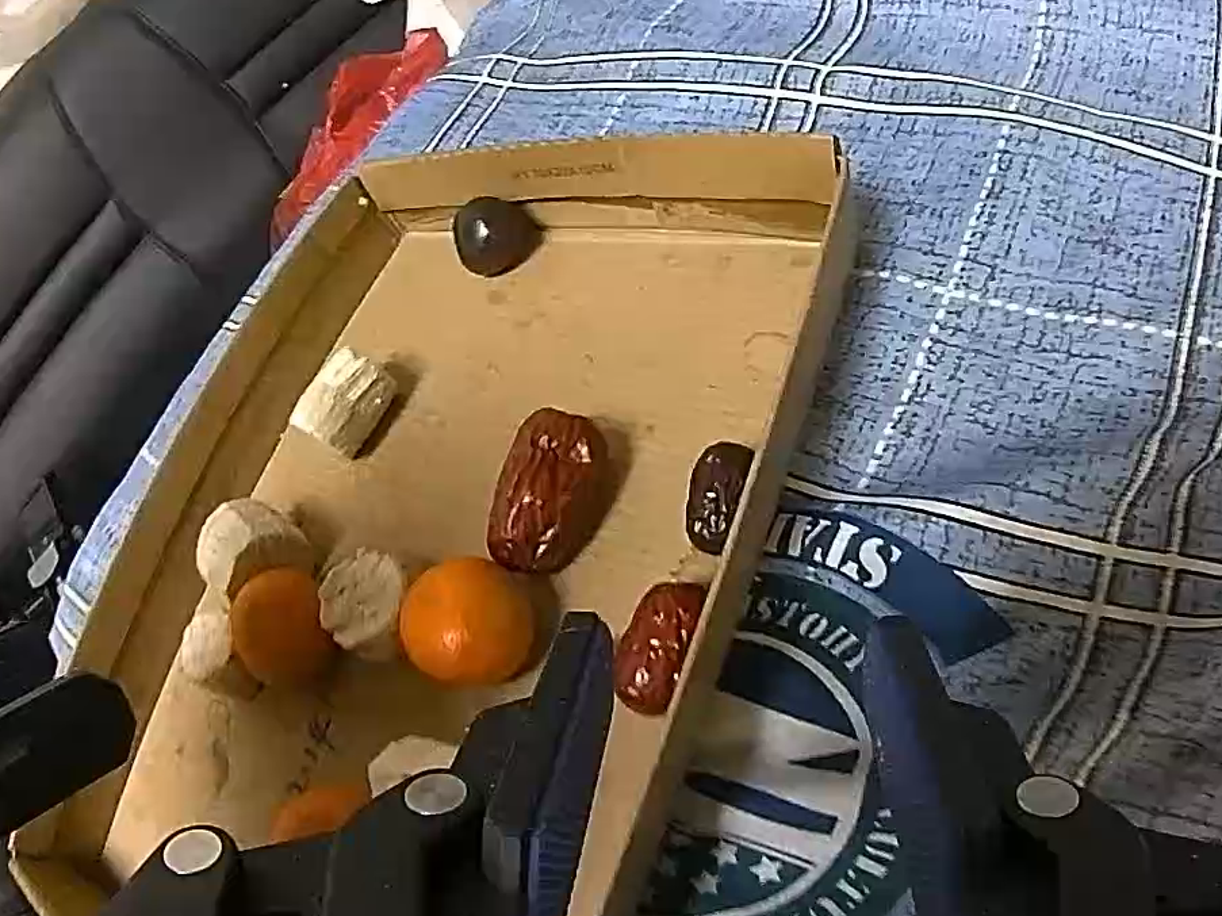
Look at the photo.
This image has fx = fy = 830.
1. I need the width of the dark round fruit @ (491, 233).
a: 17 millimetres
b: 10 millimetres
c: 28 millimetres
c
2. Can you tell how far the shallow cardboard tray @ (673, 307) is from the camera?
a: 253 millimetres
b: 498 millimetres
a
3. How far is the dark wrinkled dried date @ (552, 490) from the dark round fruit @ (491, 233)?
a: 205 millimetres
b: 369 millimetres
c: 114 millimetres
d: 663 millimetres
c
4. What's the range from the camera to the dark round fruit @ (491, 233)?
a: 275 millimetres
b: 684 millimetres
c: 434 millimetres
a
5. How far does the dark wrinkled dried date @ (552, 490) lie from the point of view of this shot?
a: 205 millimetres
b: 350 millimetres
a
